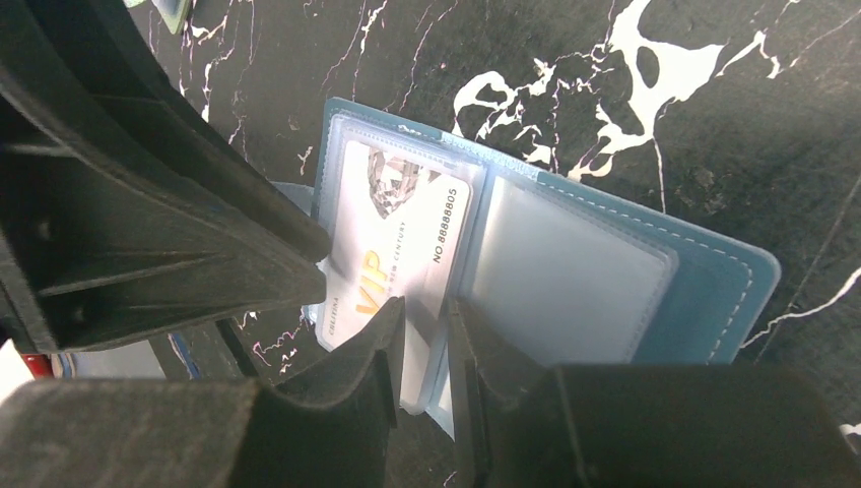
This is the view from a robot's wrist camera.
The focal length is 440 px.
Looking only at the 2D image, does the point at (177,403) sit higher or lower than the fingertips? Lower
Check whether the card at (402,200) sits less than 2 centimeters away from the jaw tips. Nope
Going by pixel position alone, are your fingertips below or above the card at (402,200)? Below
